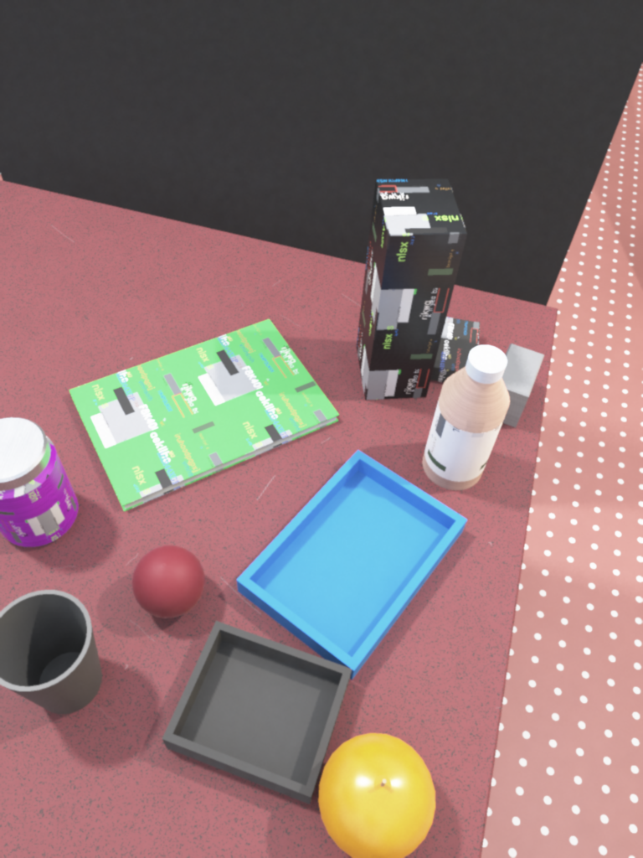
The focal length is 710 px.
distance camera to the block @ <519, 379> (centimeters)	67.9
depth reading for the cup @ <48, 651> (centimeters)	53.4
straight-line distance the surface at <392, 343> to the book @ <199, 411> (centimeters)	19.7
